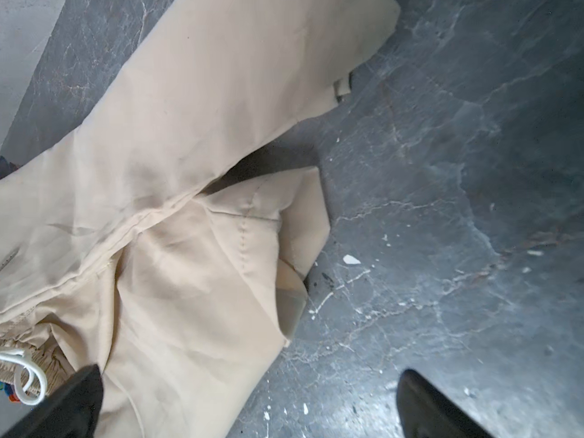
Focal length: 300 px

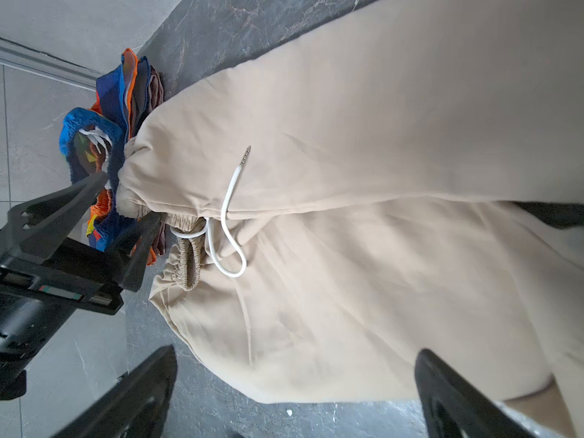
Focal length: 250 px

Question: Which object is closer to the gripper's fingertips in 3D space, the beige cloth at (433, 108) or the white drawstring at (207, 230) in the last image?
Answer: The beige cloth.

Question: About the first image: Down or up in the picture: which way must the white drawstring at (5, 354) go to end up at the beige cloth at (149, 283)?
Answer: Up.

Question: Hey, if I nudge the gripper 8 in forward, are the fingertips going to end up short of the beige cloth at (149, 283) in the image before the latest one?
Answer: Nope.

